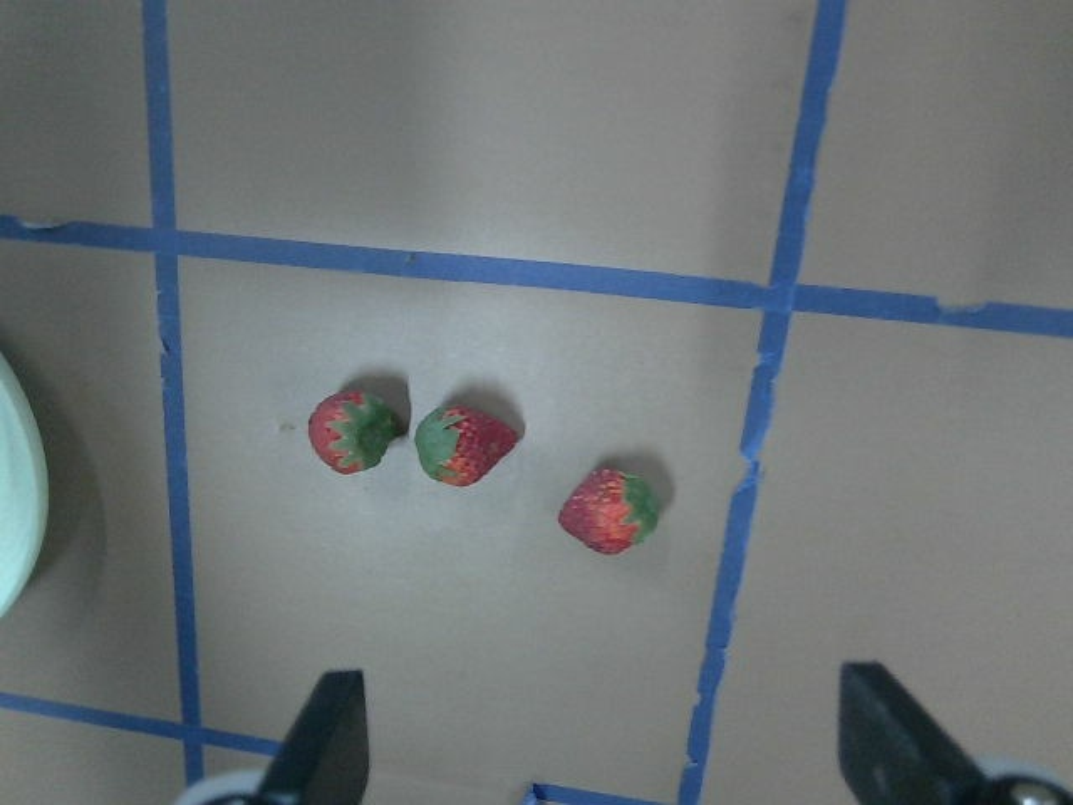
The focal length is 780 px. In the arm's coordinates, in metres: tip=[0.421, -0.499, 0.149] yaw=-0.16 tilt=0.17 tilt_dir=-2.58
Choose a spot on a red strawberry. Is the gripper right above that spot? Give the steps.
Red strawberry: pixel (612, 510)
Where the gripper would land: (620, 484)
Gap right in the image ≈ -0.003 m
Gap up in the image ≈ -0.008 m
Image right, in the arm's axes = (cos(yaw), sin(yaw)) = (cos(-0.16), sin(-0.16)) = (0.987, -0.159)
Image up, in the arm's axes = (-sin(yaw), cos(yaw)) = (0.159, 0.987)
Move = gap right × image right + gap up × image up = -0.003 × (0.987, -0.159) + (-0.008) × (0.159, 0.987) = (-0.004, -0.007) m
Target = tip + move = (0.421, -0.499) + (-0.004, -0.007) = (0.417, -0.506) m
Distance to move = √((-0.004)² + (-0.007)²) = 0.008 m
Lined up (within 0.02 m)? 0.008 < 0.02, so yes
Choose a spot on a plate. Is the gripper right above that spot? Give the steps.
Plate: pixel (24, 478)
Where the gripper would land: (620, 484)
Gap right in the image ≈ -0.252 m
Gap up in the image ≈ -0.003 m
Image right, in the arm's axes = (cos(yaw), sin(yaw)) = (cos(-0.16), sin(-0.16)) = (0.987, -0.159)
Image up, in the arm's axes = (-sin(yaw), cos(yaw)) = (0.159, 0.987)
Move = gap right × image right + gap up × image up = -0.252 × (0.987, -0.159) + (-0.003) × (0.159, 0.987) = (-0.249, 0.037) m
Target = tip + move = (0.421, -0.499) + (-0.249, 0.037) = (0.172, -0.462) m
Distance to move = √((-0.249)² + 0.037²) = 0.252 m
Lined up (within 0.02 m)? 0.252 ≥ 0.02, so no
